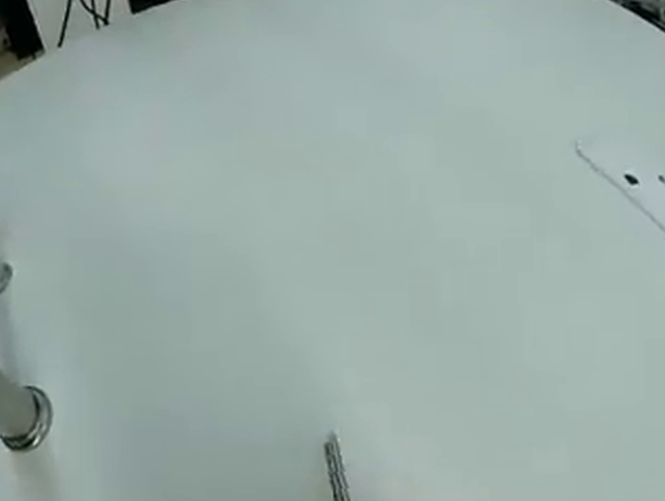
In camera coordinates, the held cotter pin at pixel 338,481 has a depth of 0.12 m.
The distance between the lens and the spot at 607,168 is 0.23 m.
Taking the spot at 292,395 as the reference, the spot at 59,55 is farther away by 0.24 m.
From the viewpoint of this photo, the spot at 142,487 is 0.12 m away.
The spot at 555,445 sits 0.13 m from the camera.
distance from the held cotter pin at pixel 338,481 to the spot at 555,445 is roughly 0.08 m
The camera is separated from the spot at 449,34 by 0.35 m.
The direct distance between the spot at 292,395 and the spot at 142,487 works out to 0.06 m.
